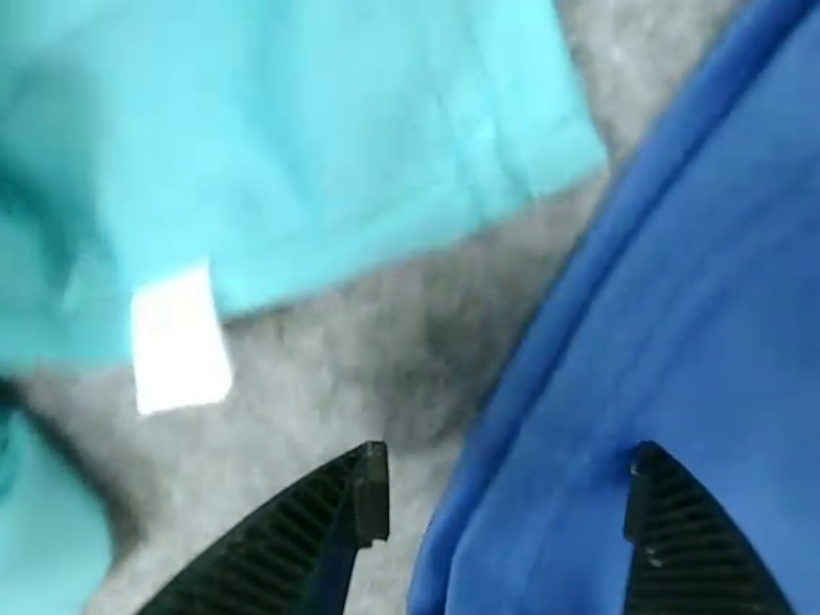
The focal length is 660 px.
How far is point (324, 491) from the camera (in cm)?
10.8
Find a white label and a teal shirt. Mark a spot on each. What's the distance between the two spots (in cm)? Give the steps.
White label: pixel (180, 349), depth ≈ 9.8 cm
Teal shirt: pixel (256, 130), depth ≈ 9.2 cm
Gap across the image ≈ 3.3 cm
Depth gap = 9.8 - 9.2 = 0.6 cm
Total distance = sqrt(gap across the image^2 + depth gap^2) = sqrt(3.3^2 + 0.6^2) = 3.4 cm
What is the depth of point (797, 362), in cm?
11.1
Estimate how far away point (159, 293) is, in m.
0.099
